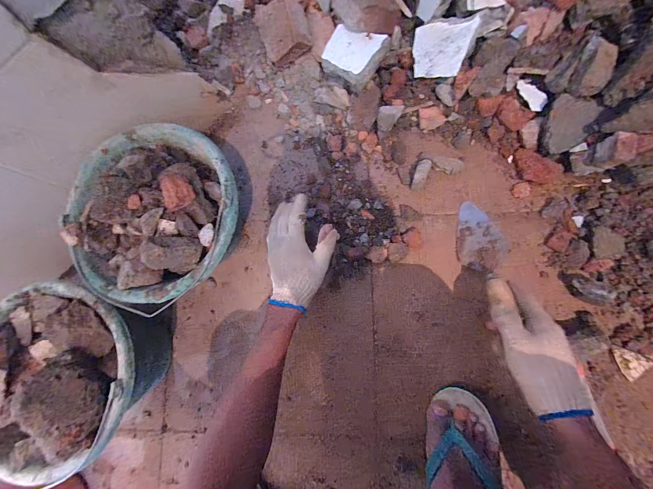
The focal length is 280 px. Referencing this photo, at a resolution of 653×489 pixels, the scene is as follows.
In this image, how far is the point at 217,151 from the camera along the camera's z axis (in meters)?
0.417

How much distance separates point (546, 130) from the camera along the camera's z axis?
0.479 meters

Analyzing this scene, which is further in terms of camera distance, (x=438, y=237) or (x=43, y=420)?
(x=438, y=237)

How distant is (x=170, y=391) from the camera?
20.82 inches

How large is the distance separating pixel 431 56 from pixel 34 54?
0.551 meters

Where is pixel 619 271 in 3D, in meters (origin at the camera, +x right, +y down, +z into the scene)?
(0.504, 0.047, 0.476)

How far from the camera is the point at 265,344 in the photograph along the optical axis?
37.7 cm

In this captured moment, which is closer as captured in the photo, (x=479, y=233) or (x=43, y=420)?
(x=43, y=420)

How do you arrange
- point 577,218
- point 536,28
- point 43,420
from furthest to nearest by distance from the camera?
point 577,218, point 536,28, point 43,420

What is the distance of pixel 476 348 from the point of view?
493 mm

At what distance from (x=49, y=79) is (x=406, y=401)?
28.27 inches

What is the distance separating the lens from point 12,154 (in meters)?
0.384

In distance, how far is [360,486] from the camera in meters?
0.478

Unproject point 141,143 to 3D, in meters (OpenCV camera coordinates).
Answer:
(-0.299, -0.163, 0.447)

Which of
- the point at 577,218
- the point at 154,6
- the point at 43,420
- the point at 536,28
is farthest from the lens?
the point at 154,6

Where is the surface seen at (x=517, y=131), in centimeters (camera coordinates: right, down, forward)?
(35.2, -20.8, 51.1)

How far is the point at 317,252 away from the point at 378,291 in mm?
165

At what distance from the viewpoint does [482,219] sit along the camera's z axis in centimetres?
50.9

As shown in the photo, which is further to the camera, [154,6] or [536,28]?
[154,6]

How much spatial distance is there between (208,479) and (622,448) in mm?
629

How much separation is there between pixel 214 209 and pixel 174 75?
25.6 cm

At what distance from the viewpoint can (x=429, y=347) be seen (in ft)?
1.672

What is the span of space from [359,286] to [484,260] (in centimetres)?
22.9
